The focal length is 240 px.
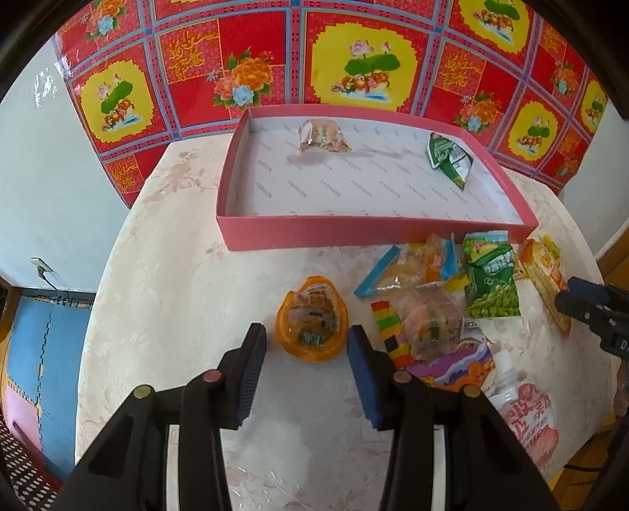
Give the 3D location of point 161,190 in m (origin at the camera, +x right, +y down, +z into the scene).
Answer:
(-0.130, -0.070, 0.183)

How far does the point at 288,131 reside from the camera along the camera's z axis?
9.25 inches

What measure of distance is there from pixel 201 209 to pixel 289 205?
7.0cm

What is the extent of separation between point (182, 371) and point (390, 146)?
0.278 metres

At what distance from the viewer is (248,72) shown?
0.597 feet

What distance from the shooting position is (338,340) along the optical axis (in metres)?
0.111

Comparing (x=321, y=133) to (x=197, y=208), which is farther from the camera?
(x=321, y=133)

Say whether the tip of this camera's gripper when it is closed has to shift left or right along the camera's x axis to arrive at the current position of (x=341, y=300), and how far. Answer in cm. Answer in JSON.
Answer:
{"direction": "right", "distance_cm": 2.0}

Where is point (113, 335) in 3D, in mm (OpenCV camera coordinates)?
(-125, 44, 115)

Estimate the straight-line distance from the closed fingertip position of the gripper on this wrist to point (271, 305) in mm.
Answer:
23

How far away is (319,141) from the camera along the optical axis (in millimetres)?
212

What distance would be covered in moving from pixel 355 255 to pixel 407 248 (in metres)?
0.034

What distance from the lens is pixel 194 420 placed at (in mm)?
54

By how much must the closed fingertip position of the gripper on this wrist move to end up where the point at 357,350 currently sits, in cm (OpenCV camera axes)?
(2.3, 0.0, -3.3)

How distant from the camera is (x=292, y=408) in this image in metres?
0.106

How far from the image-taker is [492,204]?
19.5 centimetres

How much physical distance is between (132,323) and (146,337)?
1.6 centimetres

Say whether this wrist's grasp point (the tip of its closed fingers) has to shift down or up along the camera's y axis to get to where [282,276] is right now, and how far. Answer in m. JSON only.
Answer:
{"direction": "up", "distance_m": 0.030}

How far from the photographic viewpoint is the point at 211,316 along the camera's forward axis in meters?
0.130

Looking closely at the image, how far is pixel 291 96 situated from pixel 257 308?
22.4cm

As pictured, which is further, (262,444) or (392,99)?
(392,99)

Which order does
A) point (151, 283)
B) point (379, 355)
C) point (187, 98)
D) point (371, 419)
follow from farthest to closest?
point (187, 98)
point (151, 283)
point (379, 355)
point (371, 419)

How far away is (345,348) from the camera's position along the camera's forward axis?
12.2cm

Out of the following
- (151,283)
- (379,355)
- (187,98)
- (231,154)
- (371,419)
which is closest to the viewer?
(371,419)

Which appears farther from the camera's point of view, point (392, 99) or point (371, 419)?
point (392, 99)

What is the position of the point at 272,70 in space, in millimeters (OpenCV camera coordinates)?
(-33, -202, 183)

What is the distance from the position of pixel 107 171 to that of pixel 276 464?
408 millimetres
